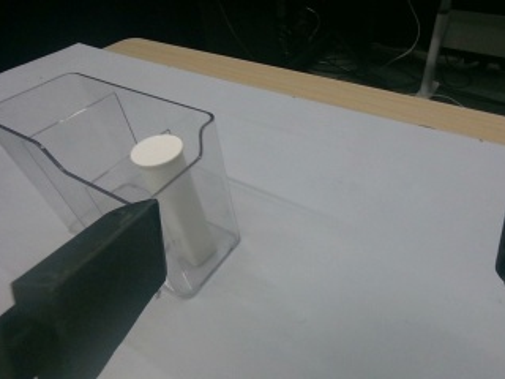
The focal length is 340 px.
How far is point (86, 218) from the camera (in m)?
0.203
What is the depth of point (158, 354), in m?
0.189
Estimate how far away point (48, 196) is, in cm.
22.1
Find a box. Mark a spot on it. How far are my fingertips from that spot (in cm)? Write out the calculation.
Where the fingertips would meet: at (324, 209), depth ≈ 11.2 cm
Box: at (112, 168), depth ≈ 25.9 cm
Forward = object depth - fingertip depth = 25.9 - 11.2 = 14.7 cm
Right of the fingertips ≈ -14.9 cm
Down from the fingertips ≈ -2.2 cm
Total distance = √(forward² + right² + down²) = √(14.7² + (-14.9)² + (-2.2)²) = 21.0 cm
